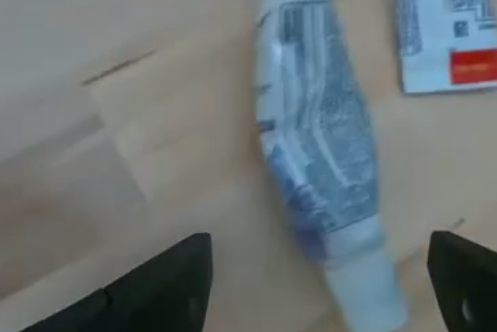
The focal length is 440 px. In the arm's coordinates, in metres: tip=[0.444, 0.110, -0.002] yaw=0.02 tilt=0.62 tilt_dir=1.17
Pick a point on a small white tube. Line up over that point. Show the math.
Small white tube: at (313, 170)
Going straight down, the gripper lands at: (326, 243)
Error right in the image ≈ -0.006 m
Error up in the image ≈ 0.017 m
Image right, in the arm's axes = (cos(yaw), sin(yaw)) = (cos(0.02), sin(0.02)) = (1.000, 0.020)
Image up, in the arm's axes = (-sin(yaw), cos(yaw)) = (-0.020, 1.000)
Move = error right × image right + error up × image up = -0.006 × (1.000, 0.020) + 0.017 × (-0.020, 1.000) = (-0.006, 0.017) m
Goal = tip + move = (0.444, 0.110) + (-0.006, 0.017) = (0.438, 0.127) m
Distance to move = √((-0.006)² + 0.017²) = 0.018 m
Already lined up (within 0.02 m)? 0.018 < 0.02, so yes
